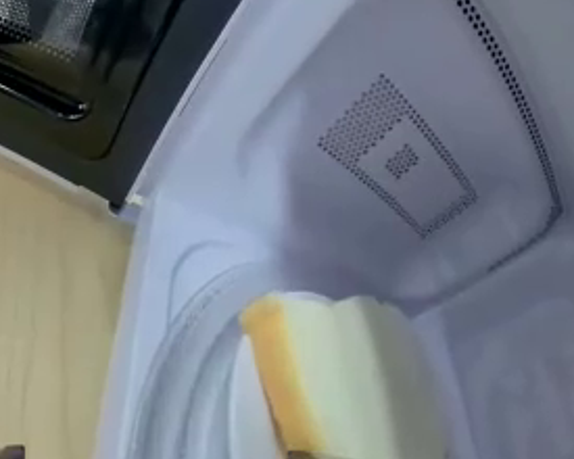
**In this image, is the spot at (x=176, y=74) over 30 cm away from the camera?
A. Yes B. No**
B

**How distant is the spot at (x=193, y=332) from the spot at (x=176, y=74)?
A. 7.7 cm B. 4.8 cm C. 12.4 cm D. 3.0 cm**
C

**Say the depth of the spot at (x=147, y=311).
A. 6.0 cm B. 44.0 cm C. 11.6 cm D. 22.6 cm**
C

